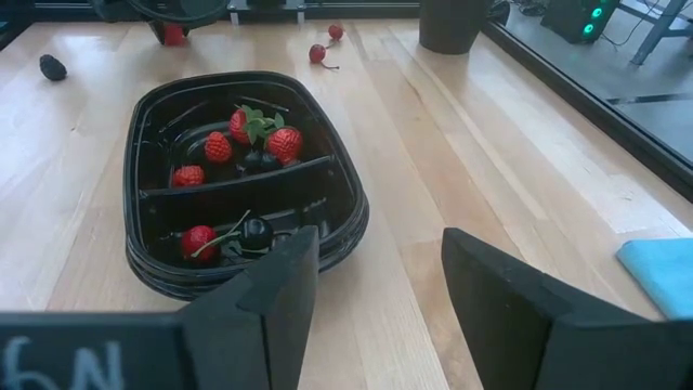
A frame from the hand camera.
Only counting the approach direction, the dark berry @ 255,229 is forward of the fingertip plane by 11.9 cm.
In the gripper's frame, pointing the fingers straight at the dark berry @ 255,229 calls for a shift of 7.2 cm to the left and 4.9 cm down.
